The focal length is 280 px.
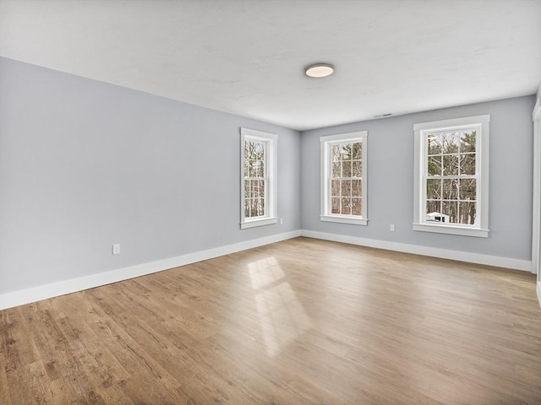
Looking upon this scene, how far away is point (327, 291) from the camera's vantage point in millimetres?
3275

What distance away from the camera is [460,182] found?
4.68m

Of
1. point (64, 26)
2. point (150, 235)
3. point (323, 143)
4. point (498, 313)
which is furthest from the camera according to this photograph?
point (323, 143)

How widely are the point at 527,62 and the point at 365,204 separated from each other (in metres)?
3.20

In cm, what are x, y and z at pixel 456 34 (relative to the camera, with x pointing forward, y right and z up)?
(240, 159, 144)

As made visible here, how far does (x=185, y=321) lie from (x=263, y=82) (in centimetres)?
283

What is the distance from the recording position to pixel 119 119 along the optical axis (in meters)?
3.67

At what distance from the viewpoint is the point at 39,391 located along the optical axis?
5.60ft

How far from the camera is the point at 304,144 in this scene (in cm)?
666

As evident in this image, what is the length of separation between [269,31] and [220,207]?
10.3 ft

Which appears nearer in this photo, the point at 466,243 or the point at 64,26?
the point at 64,26

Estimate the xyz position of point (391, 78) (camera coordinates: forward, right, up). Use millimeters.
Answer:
(3365, 1451, 1492)

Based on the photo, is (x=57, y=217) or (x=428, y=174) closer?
(x=57, y=217)

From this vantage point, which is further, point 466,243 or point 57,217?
point 466,243

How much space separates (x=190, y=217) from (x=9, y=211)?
2.15 meters

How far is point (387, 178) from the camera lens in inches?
212

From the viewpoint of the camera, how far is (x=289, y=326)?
2455 millimetres

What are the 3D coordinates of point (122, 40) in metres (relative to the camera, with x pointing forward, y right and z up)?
(2.53, -1.32, 1.45)

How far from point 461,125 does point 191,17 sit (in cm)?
437

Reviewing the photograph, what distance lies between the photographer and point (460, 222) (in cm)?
470

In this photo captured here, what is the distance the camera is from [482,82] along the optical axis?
3.50 m

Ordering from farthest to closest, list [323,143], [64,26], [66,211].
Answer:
[323,143] → [66,211] → [64,26]

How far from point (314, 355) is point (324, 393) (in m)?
0.38
